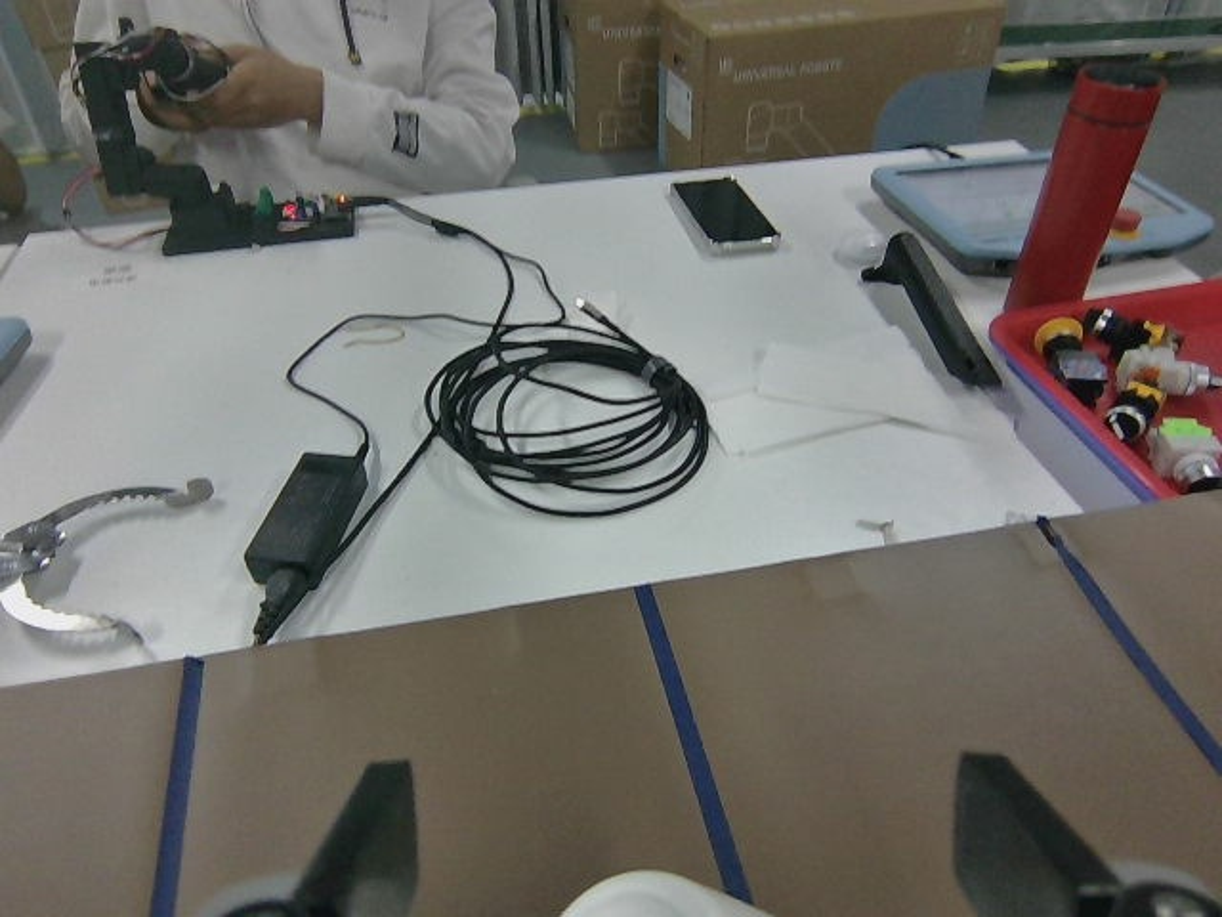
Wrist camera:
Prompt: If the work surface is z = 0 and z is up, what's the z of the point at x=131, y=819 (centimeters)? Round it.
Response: 7 cm

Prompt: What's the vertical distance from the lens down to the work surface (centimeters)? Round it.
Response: 46 cm

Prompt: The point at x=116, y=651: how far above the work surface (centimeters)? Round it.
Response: 0 cm

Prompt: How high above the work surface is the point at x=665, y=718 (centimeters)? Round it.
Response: 7 cm

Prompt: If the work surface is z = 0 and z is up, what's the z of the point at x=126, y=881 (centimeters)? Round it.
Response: 7 cm

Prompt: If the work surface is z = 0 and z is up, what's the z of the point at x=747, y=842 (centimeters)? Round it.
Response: 7 cm

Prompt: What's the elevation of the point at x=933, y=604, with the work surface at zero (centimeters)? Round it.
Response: 7 cm

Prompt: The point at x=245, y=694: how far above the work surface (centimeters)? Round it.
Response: 7 cm

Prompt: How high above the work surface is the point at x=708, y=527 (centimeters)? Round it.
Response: 0 cm

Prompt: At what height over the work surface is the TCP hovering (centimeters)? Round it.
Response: 30 cm

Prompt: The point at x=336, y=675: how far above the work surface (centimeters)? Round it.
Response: 7 cm

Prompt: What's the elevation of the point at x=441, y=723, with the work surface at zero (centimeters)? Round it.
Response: 7 cm

